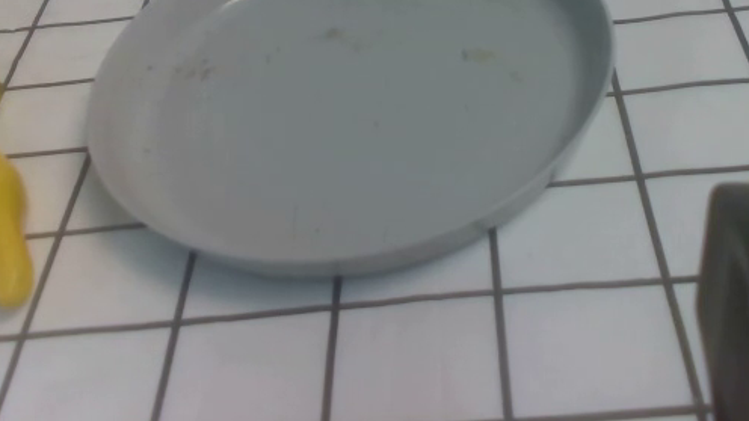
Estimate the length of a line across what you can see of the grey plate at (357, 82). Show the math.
Physical size ≈ 19.6 cm
Edges: (91, 92), (604, 92)
Size in the image = 604 - 91 = 513 px
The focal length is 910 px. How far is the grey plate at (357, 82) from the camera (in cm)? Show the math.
Distance = focal length * physical size / size in the image = 910 * 19.6 / 513 = 34.8 cm
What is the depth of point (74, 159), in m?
0.36
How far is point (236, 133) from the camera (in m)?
0.35
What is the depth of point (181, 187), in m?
0.34
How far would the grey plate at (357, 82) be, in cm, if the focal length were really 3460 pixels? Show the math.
Distance = focal length * physical size / size in the image = 3460 * 19.6 / 513 = 132.2 cm
